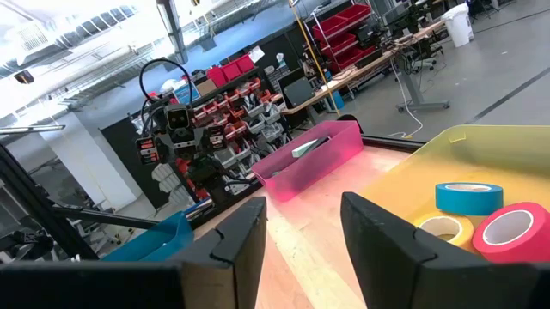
Do we move right or left to line up with the red roll?
a) left b) right
b
Give me the range from the camera to the red roll.
a) 16 cm b) 24 cm
b
